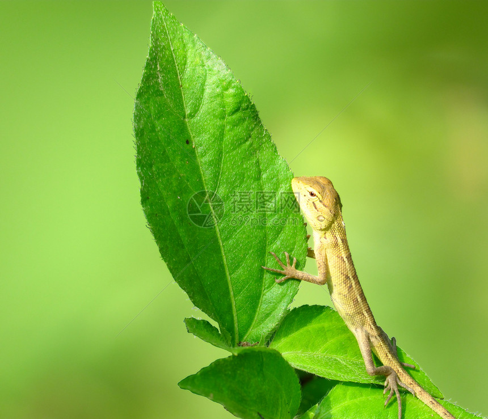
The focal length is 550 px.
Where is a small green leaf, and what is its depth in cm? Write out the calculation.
Location: (331, 348)
Opposite edges: (280, 327), (441, 394)
Size in pixels = √((441 - 280)² + (394 - 327)²) = 174 px
Physical size ≈ 4.2 cm
Depth = focal length · physical size / size in pixels = 550 · 4.2 / 174 = 13.3 cm
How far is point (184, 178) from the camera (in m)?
0.12
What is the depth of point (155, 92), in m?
0.11
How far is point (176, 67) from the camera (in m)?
0.12
